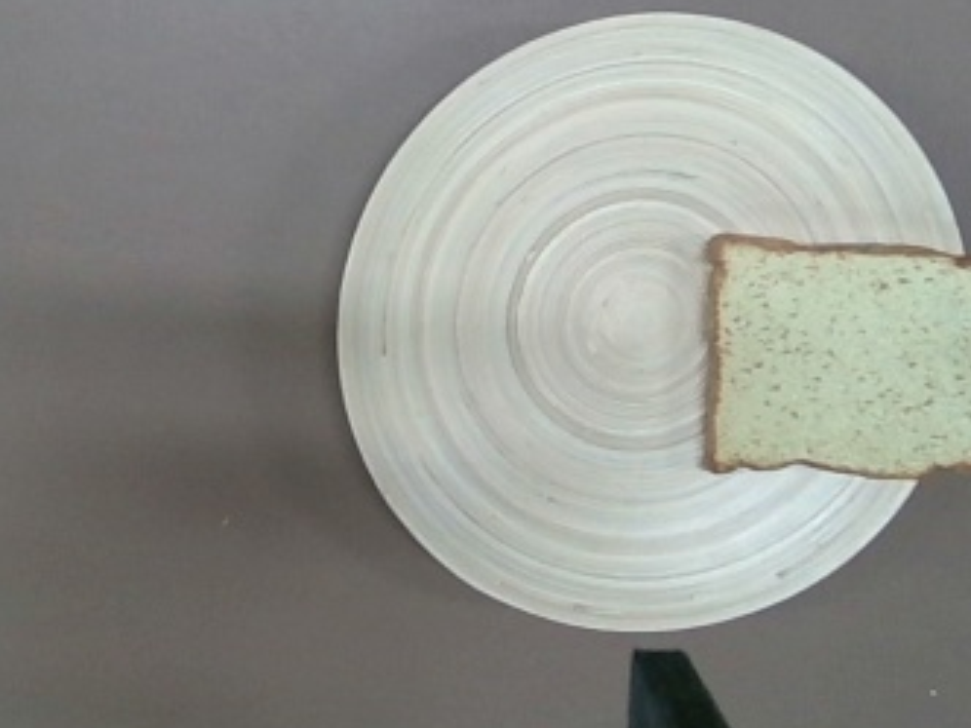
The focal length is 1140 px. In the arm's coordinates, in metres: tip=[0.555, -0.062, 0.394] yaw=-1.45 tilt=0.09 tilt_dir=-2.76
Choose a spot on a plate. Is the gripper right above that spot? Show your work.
Plate: pixel (522, 337)
Where the gripper would land: (332, 228)
Gap right in the picture ~ 0.092 m
Gap up in the picture ~ -0.055 m
Picture right, in the arm's axes = (cos(yaw), sin(yaw)) = (cos(-1.45), sin(-1.45)) = (0.121, -0.993)
Picture up, in the arm's axes = (-sin(yaw), cos(yaw)) = (0.993, 0.121)
Move = gap right * picture right + gap up * picture up = 0.092 * (0.121, -0.993) + (-0.055) * (0.993, 0.121) = (-0.043, -0.098) m
New position = tip + move = (0.555, -0.062) + (-0.043, -0.098) = (0.512, -0.160) m
Length of the move = sqrt((-0.043)**2 + (-0.098)**2) = 0.107 m
Lined up (within 0.02 m)? 0.107 >= 0.02, so no
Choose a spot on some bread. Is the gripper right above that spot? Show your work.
Bread: pixel (873, 361)
Where the gripper would land: (332, 228)
Gap right in the picture ~ 0.250 m
Gap up in the picture ~ -0.061 m
Picture right, in the arm's axes = (cos(yaw), sin(yaw)) = (cos(-1.45), sin(-1.45)) = (0.121, -0.993)
Picture up, in the arm's axes = (-sin(yaw), cos(yaw)) = (0.993, 0.121)
Move = gap right * picture right + gap up * picture up = 0.250 * (0.121, -0.993) + (-0.061) * (0.993, 0.121) = (-0.030, -0.256) m
New position = tip + move = (0.555, -0.062) + (-0.030, -0.256) = (0.525, -0.318) m
Length of the move = sqrt((-0.030)**2 + (-0.256)**2) = 0.258 m
Lined up (within 0.02 m)? 0.258 >= 0.02, so no
